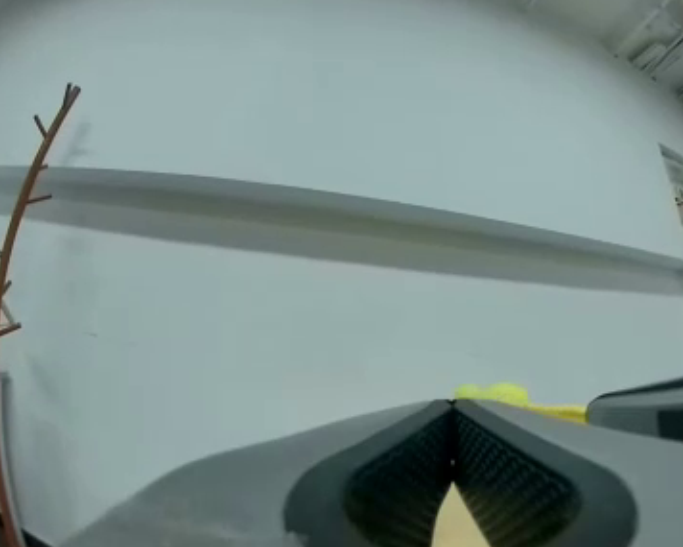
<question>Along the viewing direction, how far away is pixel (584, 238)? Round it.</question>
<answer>Depth: 31 in.</answer>
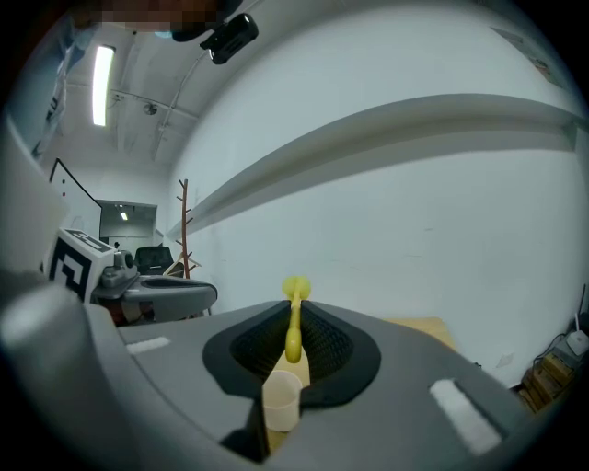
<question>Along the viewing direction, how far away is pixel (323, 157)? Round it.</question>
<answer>Depth: 23 in.</answer>
